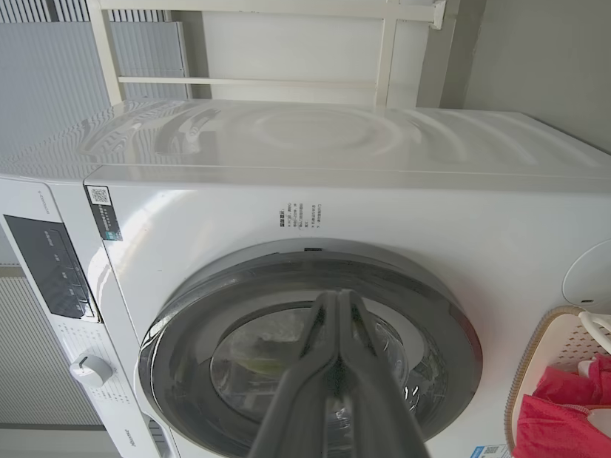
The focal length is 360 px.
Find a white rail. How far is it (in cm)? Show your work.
Location: (388, 11)
Opposite edges: (95, 41), (393, 41)
Size in the image = 393 - 95 = 298 px
Actual size ≈ 74.5 cm
Depth = focal length · actual size / size in the image = 360 · 74.5 / 298 = 90.0 cm
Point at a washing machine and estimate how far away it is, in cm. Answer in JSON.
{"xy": [197, 211], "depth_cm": 37.1}
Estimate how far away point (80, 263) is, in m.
0.411
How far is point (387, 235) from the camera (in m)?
0.392
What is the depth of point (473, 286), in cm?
43.5
